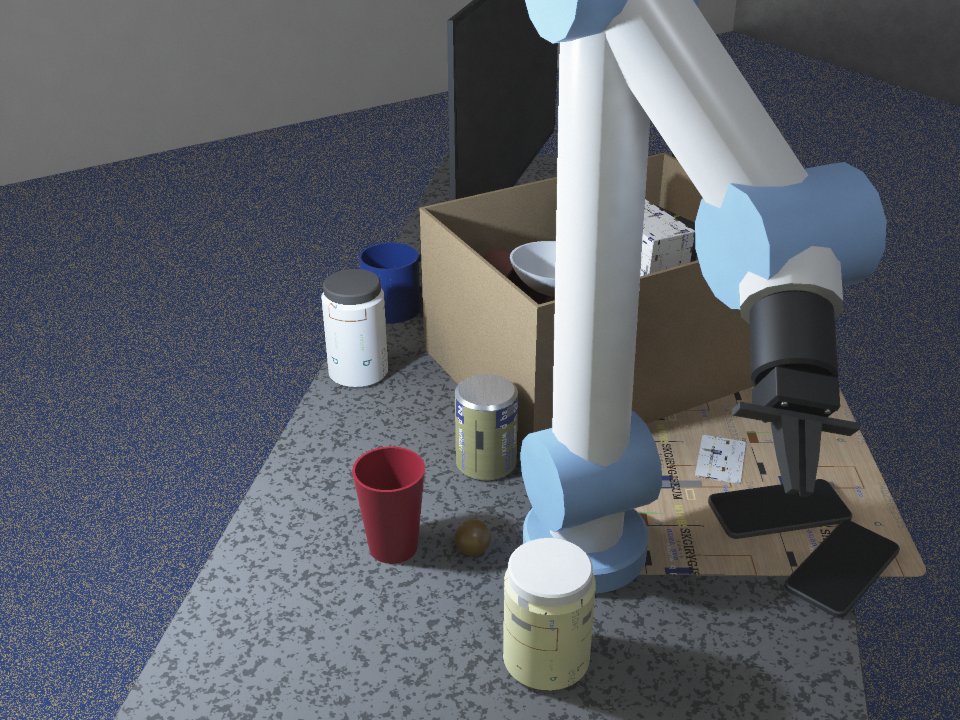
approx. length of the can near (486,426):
0.4 ft
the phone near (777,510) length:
0.5 ft
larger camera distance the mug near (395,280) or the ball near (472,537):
The mug
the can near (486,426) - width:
0.2 ft
